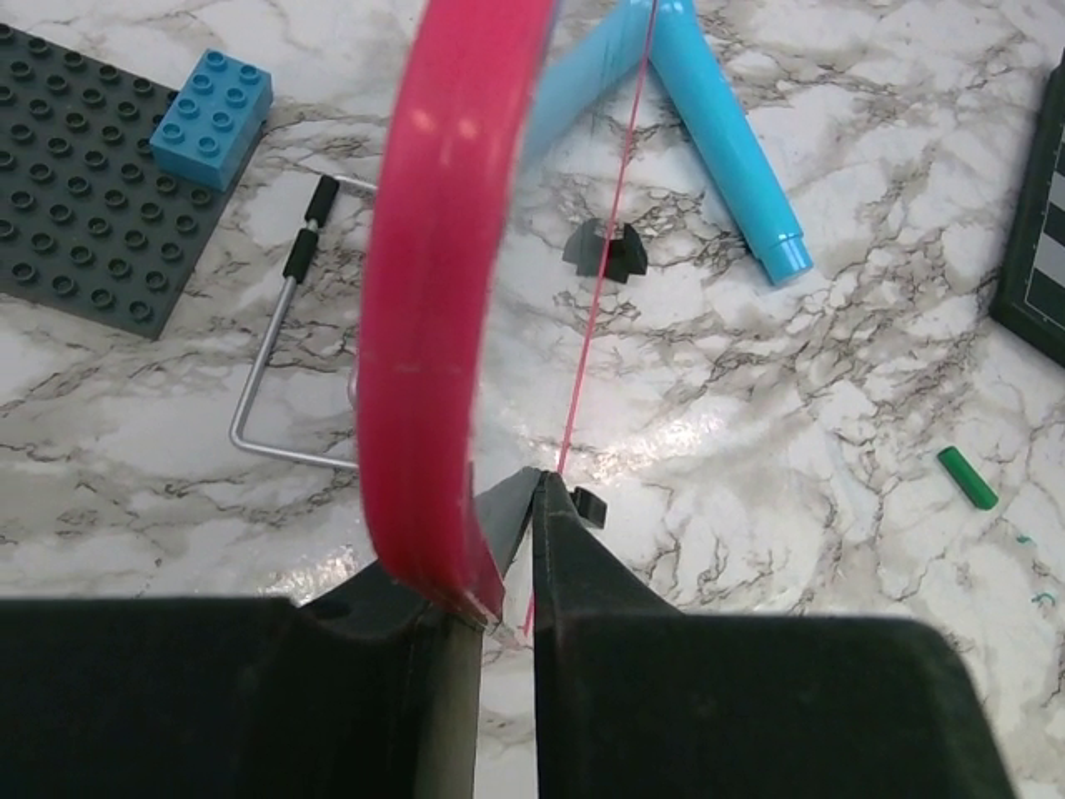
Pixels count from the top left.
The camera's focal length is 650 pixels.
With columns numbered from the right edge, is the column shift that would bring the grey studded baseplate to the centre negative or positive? negative
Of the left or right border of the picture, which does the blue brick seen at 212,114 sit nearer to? left
